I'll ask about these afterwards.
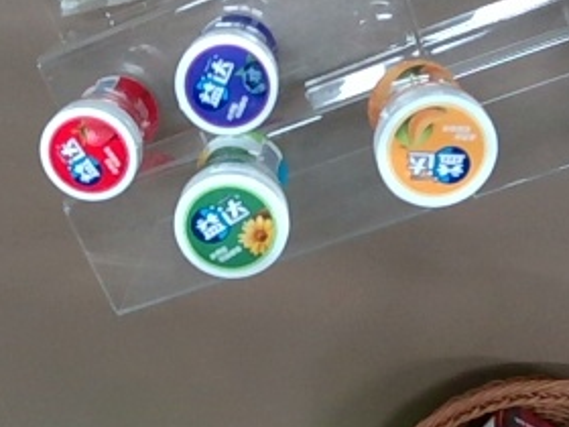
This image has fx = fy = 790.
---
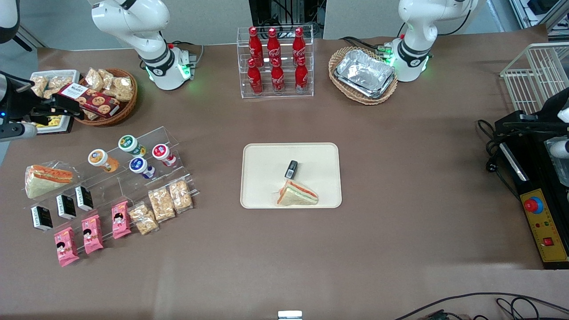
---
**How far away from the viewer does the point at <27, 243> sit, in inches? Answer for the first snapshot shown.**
25.1 inches

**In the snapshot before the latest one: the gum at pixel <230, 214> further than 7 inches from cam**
yes

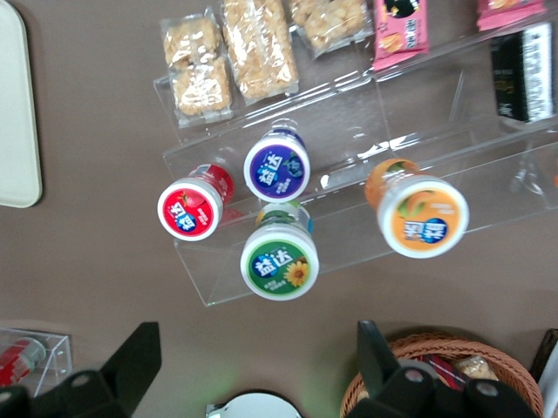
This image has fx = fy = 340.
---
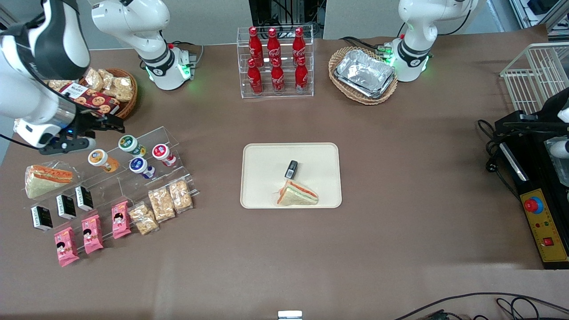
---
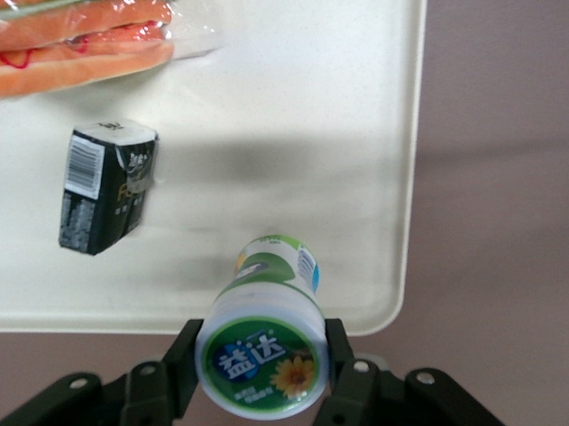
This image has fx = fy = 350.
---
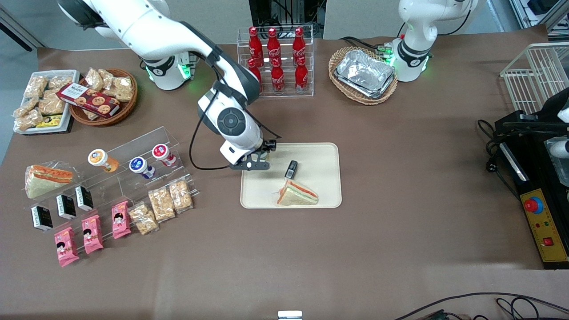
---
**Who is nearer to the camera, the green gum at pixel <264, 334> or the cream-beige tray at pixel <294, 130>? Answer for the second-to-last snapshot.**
the green gum

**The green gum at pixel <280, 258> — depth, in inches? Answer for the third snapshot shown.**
9.2 inches

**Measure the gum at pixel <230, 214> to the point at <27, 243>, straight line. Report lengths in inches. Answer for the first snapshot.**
12.8 inches

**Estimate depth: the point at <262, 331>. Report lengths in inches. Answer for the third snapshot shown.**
21.2 inches

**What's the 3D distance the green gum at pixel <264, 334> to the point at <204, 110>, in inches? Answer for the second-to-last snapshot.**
6.1 inches

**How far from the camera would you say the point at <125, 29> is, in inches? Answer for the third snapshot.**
15.9 inches

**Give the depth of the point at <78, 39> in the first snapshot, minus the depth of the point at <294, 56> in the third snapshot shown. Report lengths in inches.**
6.4 inches

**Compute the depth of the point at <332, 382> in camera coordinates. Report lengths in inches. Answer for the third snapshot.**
22.3 inches

